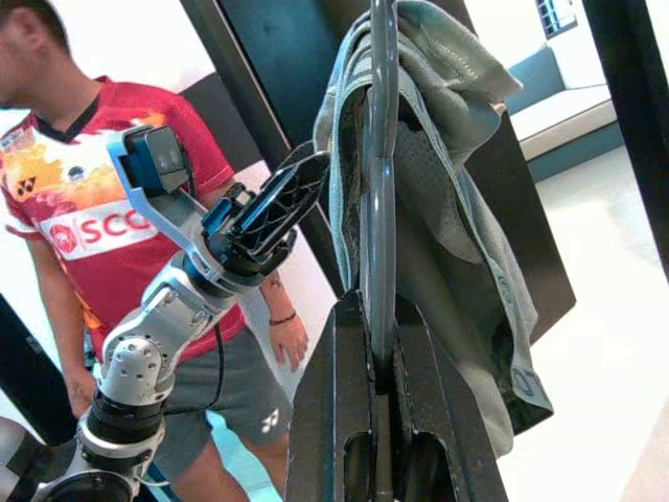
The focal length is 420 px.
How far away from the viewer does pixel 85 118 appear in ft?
2.761

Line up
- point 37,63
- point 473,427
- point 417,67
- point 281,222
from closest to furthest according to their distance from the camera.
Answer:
point 473,427 → point 417,67 → point 281,222 → point 37,63

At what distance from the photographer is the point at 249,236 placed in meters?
0.284

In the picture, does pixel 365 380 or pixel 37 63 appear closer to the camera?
pixel 365 380

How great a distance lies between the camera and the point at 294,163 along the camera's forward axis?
0.849 ft

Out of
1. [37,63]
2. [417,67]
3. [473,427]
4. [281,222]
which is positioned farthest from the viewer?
[37,63]

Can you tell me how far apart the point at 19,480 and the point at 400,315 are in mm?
363

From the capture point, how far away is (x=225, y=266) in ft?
0.978

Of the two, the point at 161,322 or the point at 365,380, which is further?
the point at 161,322

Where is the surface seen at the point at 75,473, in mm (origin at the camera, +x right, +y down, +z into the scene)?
(-191, 174, 328)

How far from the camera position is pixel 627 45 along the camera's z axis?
848 mm

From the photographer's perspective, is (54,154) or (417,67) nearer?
(417,67)

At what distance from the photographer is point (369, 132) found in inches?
3.34

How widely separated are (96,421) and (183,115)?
2.346 feet

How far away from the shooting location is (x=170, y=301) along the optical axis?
0.309m

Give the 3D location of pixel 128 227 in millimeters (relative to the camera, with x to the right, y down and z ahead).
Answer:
(-397, -39, 854)

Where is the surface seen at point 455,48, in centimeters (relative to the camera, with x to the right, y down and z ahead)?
(4.7, -7.2, 15.3)

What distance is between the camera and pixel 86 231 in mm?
852

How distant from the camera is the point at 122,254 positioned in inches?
34.11

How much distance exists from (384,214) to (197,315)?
26.1 cm

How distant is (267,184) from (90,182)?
708 millimetres

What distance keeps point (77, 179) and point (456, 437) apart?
3.076 ft
